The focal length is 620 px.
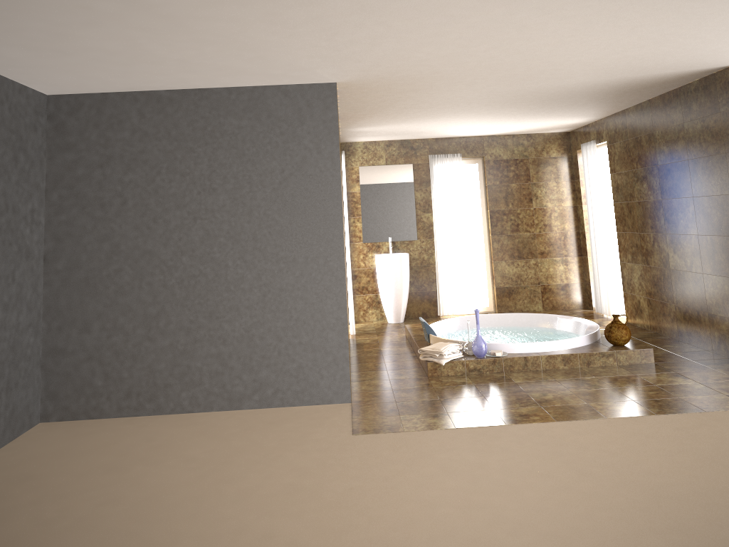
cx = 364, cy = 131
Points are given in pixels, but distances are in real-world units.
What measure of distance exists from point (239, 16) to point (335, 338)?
2.66 metres

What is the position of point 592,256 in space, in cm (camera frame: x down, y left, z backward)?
(166, -304, -820)

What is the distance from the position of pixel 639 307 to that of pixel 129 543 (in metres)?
6.02

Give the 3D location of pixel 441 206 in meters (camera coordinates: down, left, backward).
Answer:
(1.06, -1.10, -8.73)

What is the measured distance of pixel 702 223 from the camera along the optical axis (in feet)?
18.8

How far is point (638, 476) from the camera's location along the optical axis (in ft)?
10.3

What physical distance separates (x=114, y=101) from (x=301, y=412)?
2.82m

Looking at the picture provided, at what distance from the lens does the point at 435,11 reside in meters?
3.44

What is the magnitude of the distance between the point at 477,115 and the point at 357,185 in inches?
94.1

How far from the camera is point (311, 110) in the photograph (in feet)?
16.4

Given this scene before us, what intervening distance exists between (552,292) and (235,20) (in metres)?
6.81

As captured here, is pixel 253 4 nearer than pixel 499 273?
Yes

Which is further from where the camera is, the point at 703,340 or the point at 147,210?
the point at 703,340

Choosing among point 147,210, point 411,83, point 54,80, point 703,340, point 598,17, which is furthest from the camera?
point 703,340

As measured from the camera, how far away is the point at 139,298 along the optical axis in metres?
4.75

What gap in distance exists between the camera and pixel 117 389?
4.65m

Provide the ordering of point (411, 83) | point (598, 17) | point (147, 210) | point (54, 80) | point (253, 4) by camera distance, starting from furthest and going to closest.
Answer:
point (411, 83), point (147, 210), point (54, 80), point (598, 17), point (253, 4)

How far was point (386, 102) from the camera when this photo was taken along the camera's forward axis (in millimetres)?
6005

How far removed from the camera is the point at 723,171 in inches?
212

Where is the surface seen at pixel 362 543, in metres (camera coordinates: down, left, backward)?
(1.76, 0.01, -2.63)

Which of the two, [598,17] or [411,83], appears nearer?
[598,17]

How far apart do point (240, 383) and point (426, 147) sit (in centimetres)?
486

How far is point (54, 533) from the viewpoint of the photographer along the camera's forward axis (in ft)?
9.39
